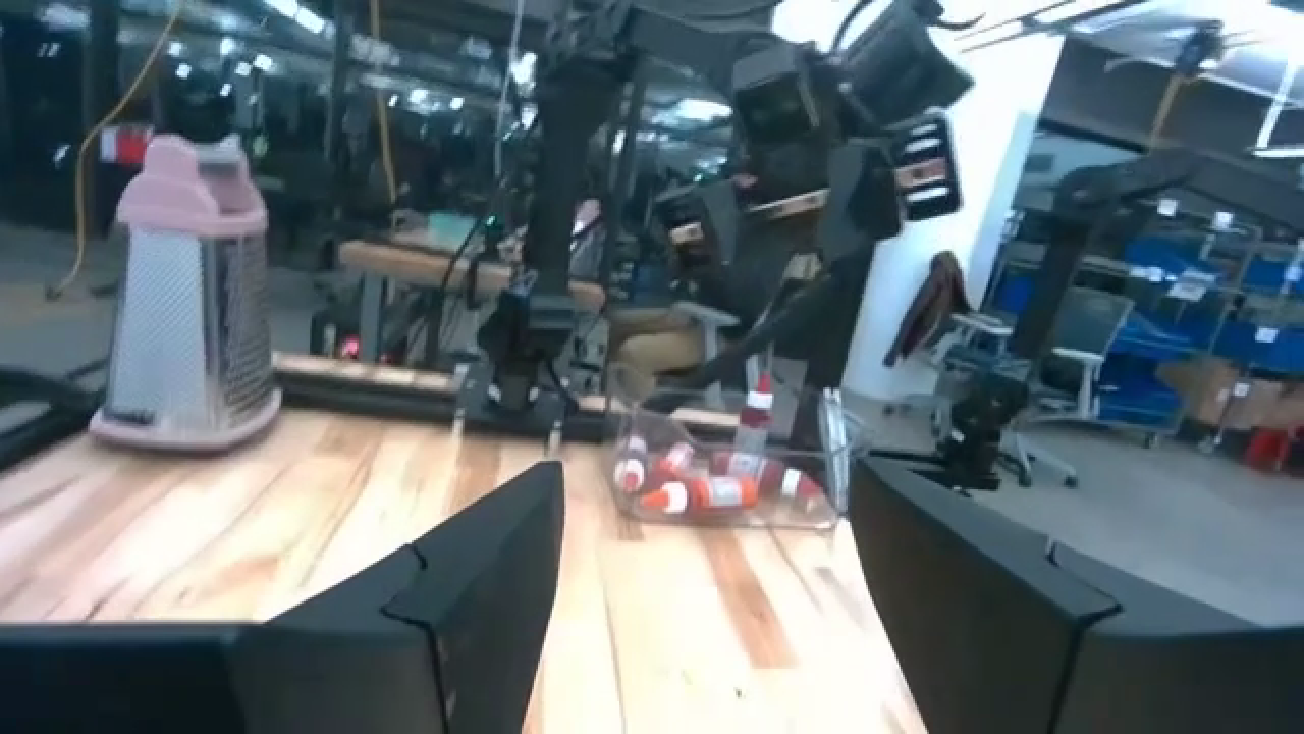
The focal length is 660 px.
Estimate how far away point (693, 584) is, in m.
0.525
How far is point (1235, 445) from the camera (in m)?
5.000
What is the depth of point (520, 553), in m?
0.079
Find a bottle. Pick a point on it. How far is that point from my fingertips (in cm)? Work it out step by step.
Where the fingertips would meet: pixel (717, 489), depth: about 11.0 cm
Bottle: pixel (703, 492), depth: about 62.6 cm
Forward = object depth - fingertip depth = 62.6 - 11.0 = 51.6 cm
Right of the fingertips: about 3.5 cm
Down from the fingertips: about 9.3 cm
Distance = sqrt(forward^2 + right^2 + down^2) = sqrt(51.6^2 + 3.5^2 + 9.3^2) = 52.5 cm
